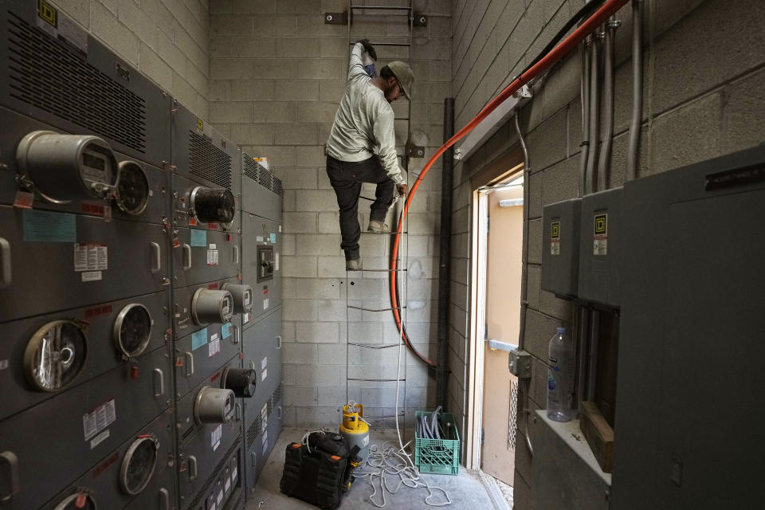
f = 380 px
(1) Now find how far the meter glass dome at (55,355) is from the plastic water bottle at (560,377).
A) 707 mm
B) 218 mm
C) 393 mm
D) 1272 mm
Solution: D)
(2) From where this photo was taken, how far away is the surface at (33,387)?
A) 214 mm
B) 418 mm
C) 816 mm
Solution: C)
(3) How far from the camera would you say the green plastic crate at (438,449) is?
A) 1154 mm
B) 2089 mm
Solution: B)
(4) Next: the plastic water bottle at (560,377) or the meter glass dome at (55,355), which is closer to the camera?
A) the meter glass dome
B) the plastic water bottle
Solution: A)
(5) Has the surface at (46,303) got more than 1500 mm of space between it and the camera?
A) Yes
B) No
Solution: B)
(6) Estimate, in the real 3D scene, the distance from the surface at (368,243) to the green plastic crate at (438,449).
A) 124 mm
B) 1283 mm
C) 270 mm
D) 589 mm
Solution: B)
